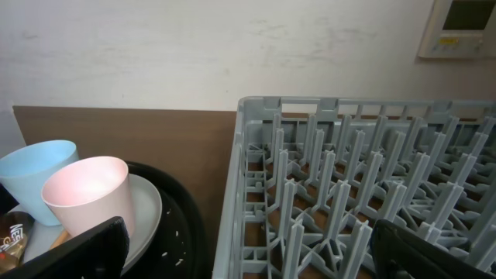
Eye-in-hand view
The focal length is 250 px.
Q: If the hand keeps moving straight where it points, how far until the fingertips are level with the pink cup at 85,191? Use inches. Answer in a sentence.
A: The forward offset of the pink cup at 85,191 from the gripper's fingertips along the gripper's pointing direction is 6.3 inches.
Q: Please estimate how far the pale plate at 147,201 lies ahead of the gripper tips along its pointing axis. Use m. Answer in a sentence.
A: Ignoring sideways offset, the pale plate at 147,201 is ahead of the fingertips along the tool axis by 0.196 meters.
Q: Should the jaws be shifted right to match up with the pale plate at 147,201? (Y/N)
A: N
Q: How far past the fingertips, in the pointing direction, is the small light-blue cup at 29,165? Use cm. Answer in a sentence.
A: In the pointing direction, the distance still to close between the jaws and the small light-blue cup at 29,165 is 18.9 centimeters.
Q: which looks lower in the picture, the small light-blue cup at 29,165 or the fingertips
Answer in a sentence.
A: The fingertips are lower in the picture.
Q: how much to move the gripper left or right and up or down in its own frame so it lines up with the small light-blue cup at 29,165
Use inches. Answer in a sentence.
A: The in-plane displacement from the gripper axis to the small light-blue cup at 29,165 amounts to 10.4 inches to the left and 3.3 inches down.
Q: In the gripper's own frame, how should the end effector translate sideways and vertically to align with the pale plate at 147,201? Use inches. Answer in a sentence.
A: The sideways and vertical offset from the gripper's axis to the pale plate at 147,201 is 5.2 inches to the left and 5.6 inches down.
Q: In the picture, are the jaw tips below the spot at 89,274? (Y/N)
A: N.
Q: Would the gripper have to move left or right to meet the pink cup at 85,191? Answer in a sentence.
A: Relative to the gripper, the pink cup at 85,191 is on the left.
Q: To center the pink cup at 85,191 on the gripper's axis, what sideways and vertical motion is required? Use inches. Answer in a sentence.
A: To center the pink cup at 85,191 on the tool axis, the gripper moves 7.2 inches to the left and 3.9 inches down.
